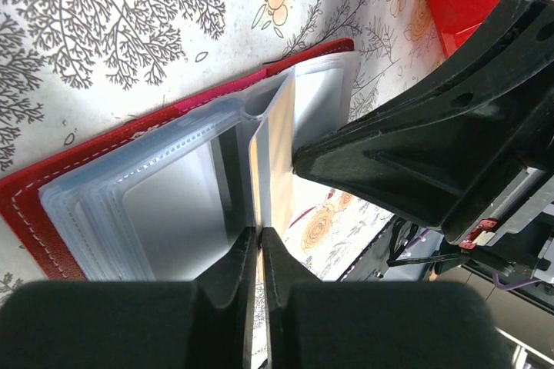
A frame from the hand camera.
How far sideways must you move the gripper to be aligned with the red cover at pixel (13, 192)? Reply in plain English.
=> The horizontal offset in the image from the tool tip to the red cover at pixel (13, 192) is 6.4 centimetres left.
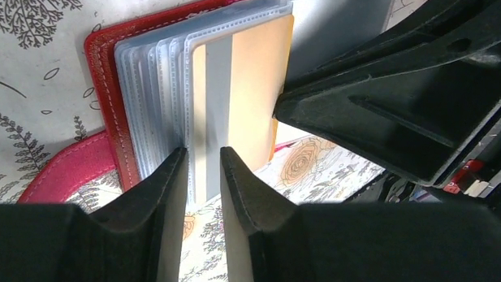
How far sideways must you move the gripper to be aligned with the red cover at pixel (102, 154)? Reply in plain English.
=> The horizontal offset in the image from the tool tip to the red cover at pixel (102, 154) is 4.1 centimetres left.
